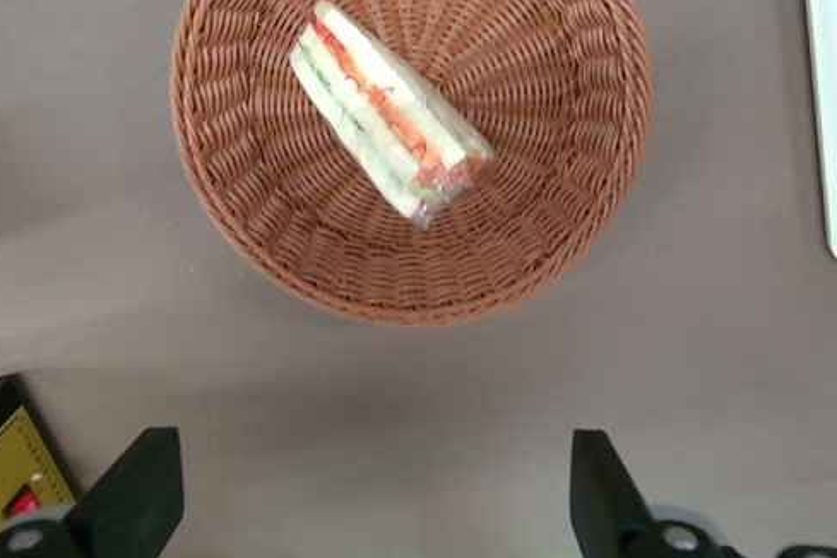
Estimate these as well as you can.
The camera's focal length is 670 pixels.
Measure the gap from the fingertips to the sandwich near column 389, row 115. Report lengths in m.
0.227 metres.
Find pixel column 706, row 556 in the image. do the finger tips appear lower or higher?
The finger tips are higher in the image.
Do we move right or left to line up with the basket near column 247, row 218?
Left for the basket near column 247, row 218.
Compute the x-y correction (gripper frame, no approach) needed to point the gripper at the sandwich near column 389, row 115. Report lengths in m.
You'd move 0.009 metres left and 0.078 metres up.
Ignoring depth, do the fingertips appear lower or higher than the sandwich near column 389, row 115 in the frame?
The fingertips are lower in the frame.
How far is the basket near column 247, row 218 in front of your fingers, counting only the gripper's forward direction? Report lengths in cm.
It's 28.3 centimetres.
